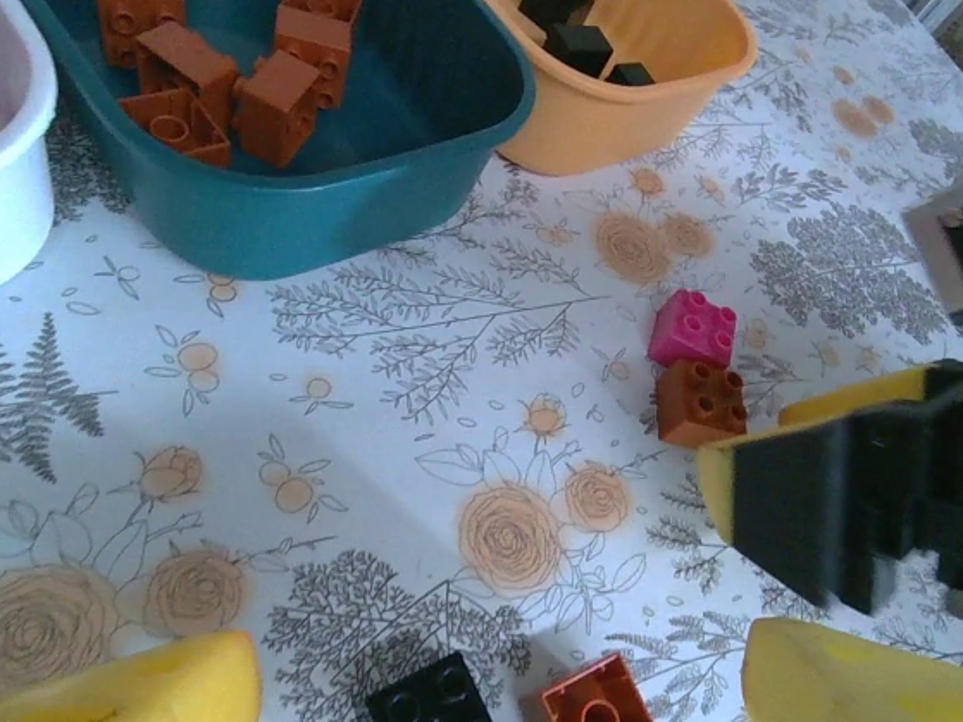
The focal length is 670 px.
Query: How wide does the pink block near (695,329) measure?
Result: Maybe 0.034 m.
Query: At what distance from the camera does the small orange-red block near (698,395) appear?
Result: 0.277 m from the camera.
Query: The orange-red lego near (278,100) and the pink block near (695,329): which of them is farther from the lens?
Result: The pink block lies farther out.
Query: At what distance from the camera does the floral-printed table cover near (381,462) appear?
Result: Looks like 0.242 m.
